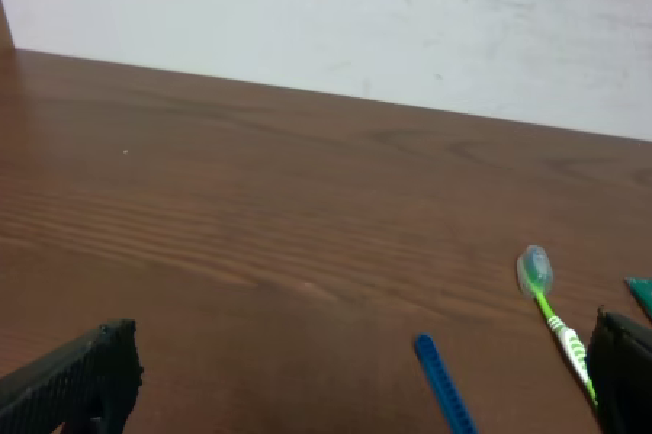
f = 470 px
Along where the gripper points, the separation between its tips and the toothbrush at (533, 266) is 207 mm.
Relative to the end effector, the toothbrush at (533, 266) falls on the right.
